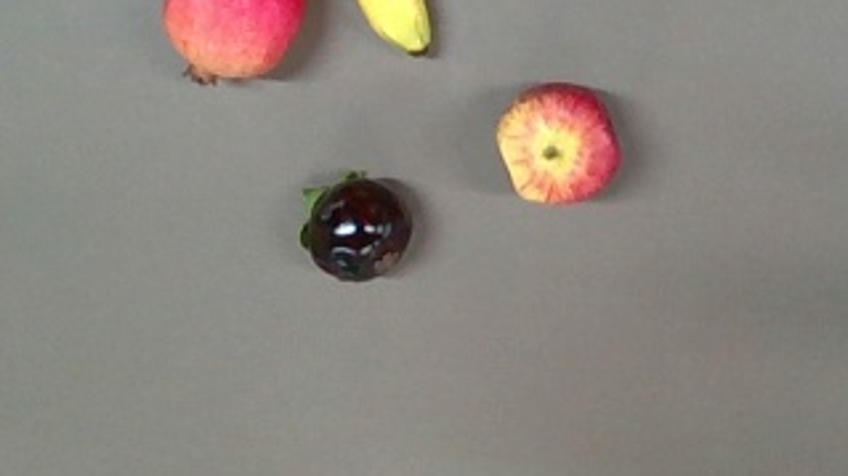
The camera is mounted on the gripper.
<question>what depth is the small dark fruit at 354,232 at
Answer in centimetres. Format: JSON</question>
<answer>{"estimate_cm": 58.7}</answer>
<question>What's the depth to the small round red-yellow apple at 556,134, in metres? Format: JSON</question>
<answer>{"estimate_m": 0.557}</answer>
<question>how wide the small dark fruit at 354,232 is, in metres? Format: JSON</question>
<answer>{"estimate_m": 0.059}</answer>
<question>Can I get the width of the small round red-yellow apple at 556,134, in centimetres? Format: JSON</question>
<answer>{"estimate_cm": 6.2}</answer>
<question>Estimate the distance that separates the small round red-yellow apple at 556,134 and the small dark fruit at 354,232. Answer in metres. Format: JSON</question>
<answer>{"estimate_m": 0.131}</answer>
